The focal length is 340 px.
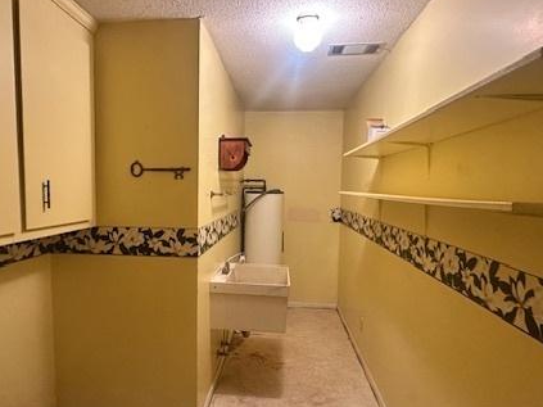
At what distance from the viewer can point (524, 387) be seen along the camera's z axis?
0.98 m

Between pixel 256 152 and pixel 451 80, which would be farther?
pixel 256 152

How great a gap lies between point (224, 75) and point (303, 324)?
2.47 meters

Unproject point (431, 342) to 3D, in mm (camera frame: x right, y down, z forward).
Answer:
(693, 609, 1537)

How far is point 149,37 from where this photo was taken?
1.80 metres

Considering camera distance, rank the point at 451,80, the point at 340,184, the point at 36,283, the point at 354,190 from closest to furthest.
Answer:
the point at 451,80 → the point at 36,283 → the point at 354,190 → the point at 340,184

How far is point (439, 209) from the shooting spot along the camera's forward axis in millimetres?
1523

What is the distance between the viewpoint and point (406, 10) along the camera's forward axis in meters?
1.79

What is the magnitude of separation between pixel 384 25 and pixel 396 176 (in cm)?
83

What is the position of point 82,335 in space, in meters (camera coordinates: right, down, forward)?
(-1.10, 0.77, 1.87)

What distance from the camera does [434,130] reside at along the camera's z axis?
53.4 inches

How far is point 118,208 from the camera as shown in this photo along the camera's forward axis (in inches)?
71.9

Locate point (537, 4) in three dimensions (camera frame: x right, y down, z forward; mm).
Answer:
(698, -527, 986)

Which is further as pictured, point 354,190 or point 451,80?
point 354,190

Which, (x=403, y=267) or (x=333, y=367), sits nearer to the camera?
(x=403, y=267)

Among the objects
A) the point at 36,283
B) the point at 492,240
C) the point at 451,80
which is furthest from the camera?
the point at 36,283

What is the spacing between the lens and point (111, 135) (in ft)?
5.94

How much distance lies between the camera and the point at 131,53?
1797 mm

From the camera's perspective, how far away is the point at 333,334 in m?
3.26

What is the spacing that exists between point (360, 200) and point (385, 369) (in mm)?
1332

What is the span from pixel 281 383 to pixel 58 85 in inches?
90.0

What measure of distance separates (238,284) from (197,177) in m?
0.75

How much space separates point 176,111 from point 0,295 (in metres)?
1.24
